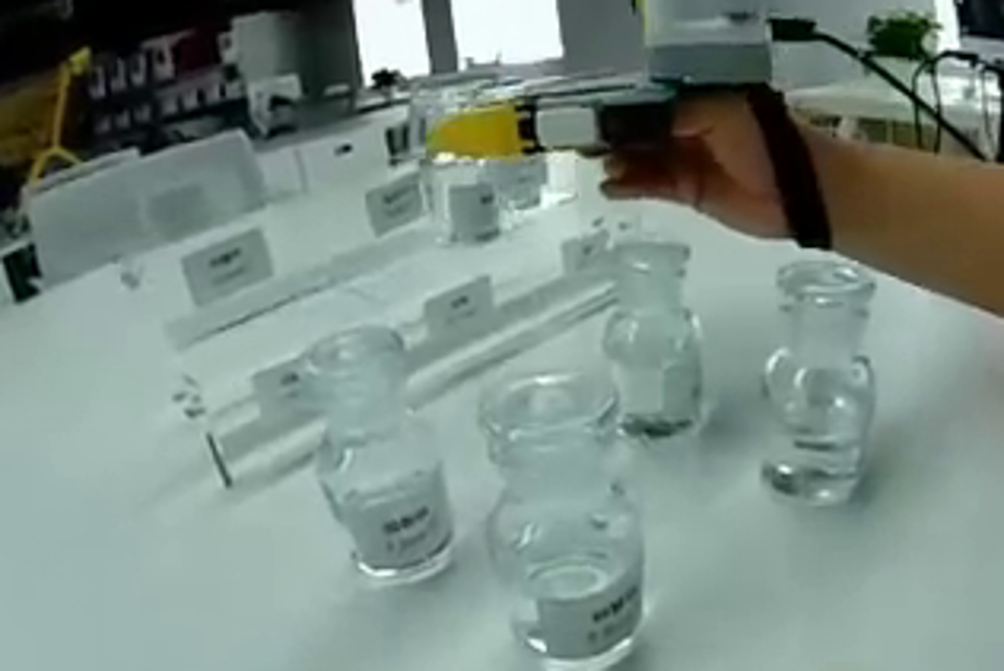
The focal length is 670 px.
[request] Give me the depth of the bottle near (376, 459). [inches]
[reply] Somewhere near 8.9 inches.
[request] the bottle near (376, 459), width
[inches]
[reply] Close to 1.7 inches.
